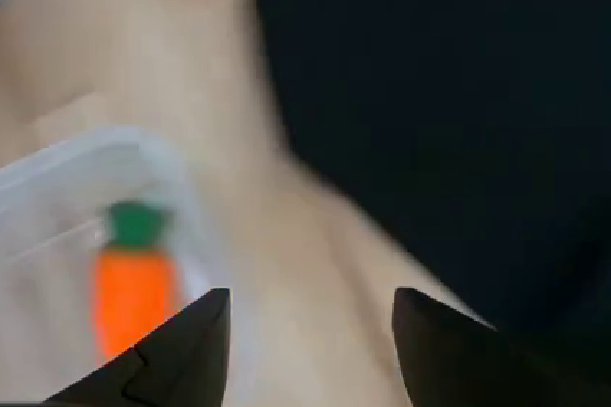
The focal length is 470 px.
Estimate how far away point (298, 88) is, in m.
0.252
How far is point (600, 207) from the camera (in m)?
0.253
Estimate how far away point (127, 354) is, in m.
0.071
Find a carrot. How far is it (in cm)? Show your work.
Location: (132, 266)
Endpoints: (95, 281), (174, 281)
Size in the image = 174 − 95 = 79 px
Real size ≈ 3.9 cm
Depth = focal length × real size ÷ size in the image = 470 × 3.9 ÷ 79 = 23.2 cm
